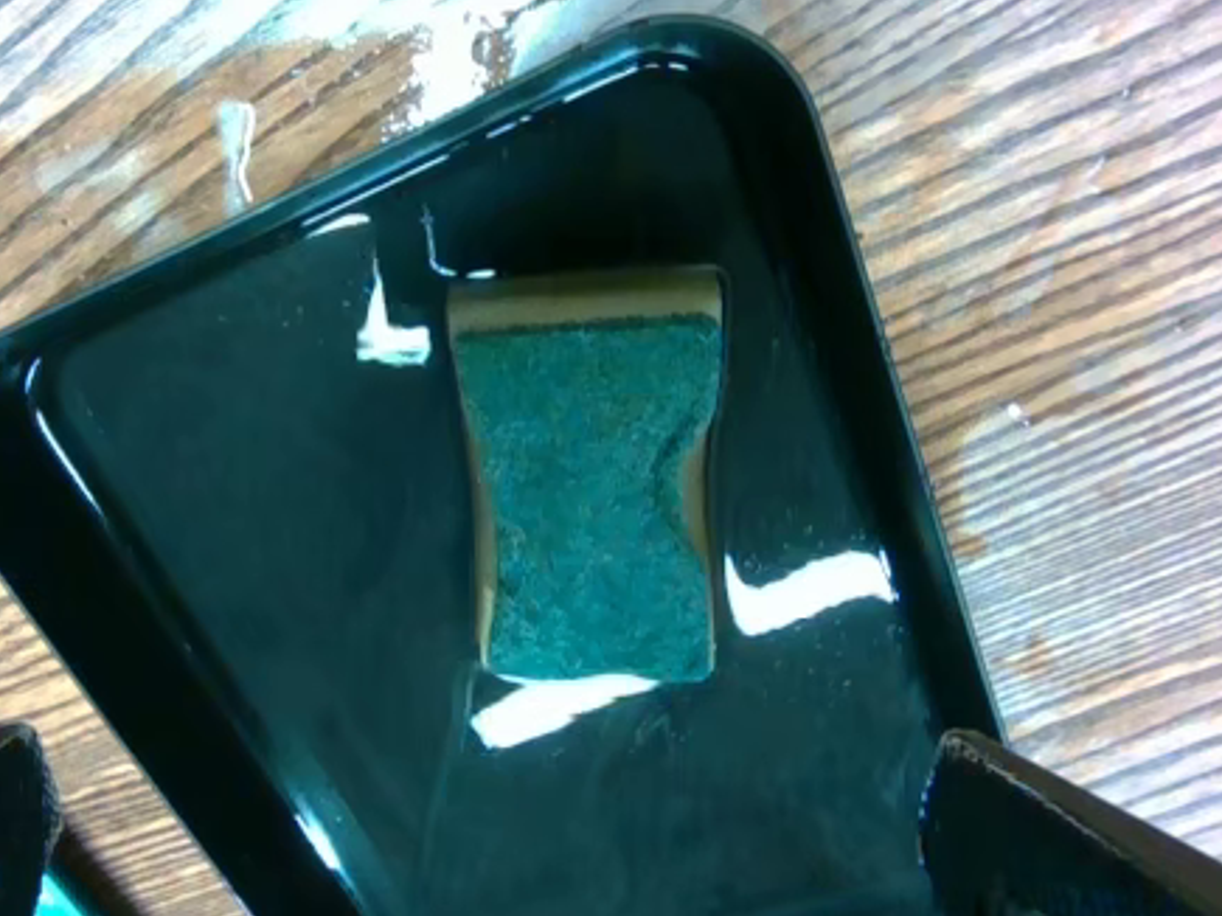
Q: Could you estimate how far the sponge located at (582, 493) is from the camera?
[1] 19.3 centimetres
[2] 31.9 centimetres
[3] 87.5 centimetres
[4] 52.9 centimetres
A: 1
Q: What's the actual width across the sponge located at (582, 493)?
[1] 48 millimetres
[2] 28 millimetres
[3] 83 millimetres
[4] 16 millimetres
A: 1
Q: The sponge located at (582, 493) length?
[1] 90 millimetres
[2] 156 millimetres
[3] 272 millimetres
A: 1
